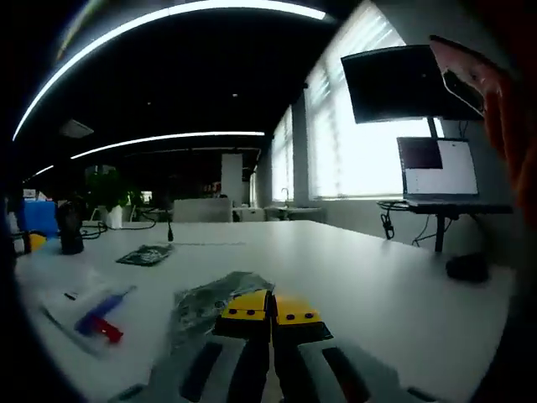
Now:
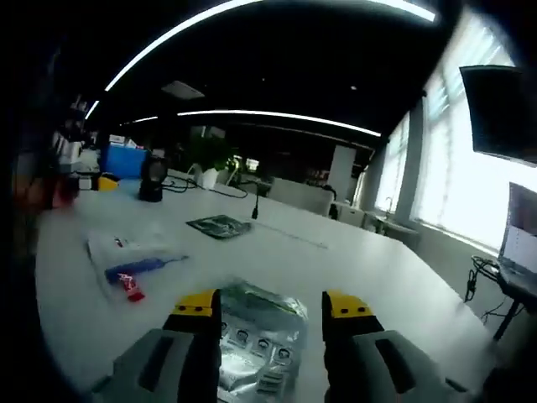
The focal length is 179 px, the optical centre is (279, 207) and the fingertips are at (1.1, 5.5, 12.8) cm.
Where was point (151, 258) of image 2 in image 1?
[106, 297]
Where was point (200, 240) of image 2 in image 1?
[136, 271]
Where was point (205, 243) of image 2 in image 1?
[141, 272]
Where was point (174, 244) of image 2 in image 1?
[116, 282]
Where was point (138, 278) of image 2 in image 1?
[107, 319]
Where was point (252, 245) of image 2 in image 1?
[181, 262]
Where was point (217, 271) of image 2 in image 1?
[165, 291]
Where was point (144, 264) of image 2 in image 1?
[104, 305]
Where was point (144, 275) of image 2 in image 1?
[110, 315]
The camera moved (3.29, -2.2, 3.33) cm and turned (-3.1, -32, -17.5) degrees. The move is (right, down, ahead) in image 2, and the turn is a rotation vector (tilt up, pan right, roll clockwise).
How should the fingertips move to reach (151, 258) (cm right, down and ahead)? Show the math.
Same point in image 1: (106, 297)
Lens distortion: too large to triangulate
Depth ≈ 18.8 cm
Right of the camera ≈ -17.2 cm
Down from the camera ≈ 6.8 cm
Offset = (right, down, depth) - fingertips = (-17.2, 6.8, 18.8) - (1.1, 5.5, 12.8) = (-18.3, 1.3, 6.0) cm
Between the fingers? no
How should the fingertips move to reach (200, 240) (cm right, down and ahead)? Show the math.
Same point in image 1: (136, 271)
Lens distortion: too large to triangulate
Depth ≈ 31.9 cm
Right of the camera ≈ -15.2 cm
Down from the camera ≈ 6.4 cm
Offset = (right, down, depth) - fingertips = (-15.2, 6.4, 31.9) - (1.1, 5.5, 12.8) = (-16.3, 0.9, 19.1) cm
Between the fingers? no
